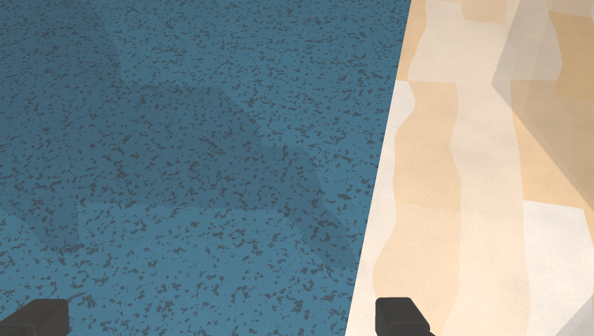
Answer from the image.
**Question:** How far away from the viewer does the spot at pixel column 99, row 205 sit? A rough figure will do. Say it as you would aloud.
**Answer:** two hundred fifteen millimetres

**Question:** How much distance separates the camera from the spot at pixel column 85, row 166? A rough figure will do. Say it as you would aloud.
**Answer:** two hundred thirty-one millimetres

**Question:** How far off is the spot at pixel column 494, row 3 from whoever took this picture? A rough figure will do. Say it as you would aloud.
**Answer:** three hundred six millimetres

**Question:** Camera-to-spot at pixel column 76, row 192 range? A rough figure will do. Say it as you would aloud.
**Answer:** two hundred twenty-one millimetres

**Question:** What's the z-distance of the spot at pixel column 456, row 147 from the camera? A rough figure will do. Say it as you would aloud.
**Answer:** two hundred twenty-six millimetres

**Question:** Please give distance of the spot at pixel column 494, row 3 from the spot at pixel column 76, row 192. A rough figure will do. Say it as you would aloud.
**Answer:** two hundred fifty-nine millimetres

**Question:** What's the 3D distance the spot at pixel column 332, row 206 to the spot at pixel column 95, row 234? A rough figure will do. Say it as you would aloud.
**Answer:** ninety-seven millimetres

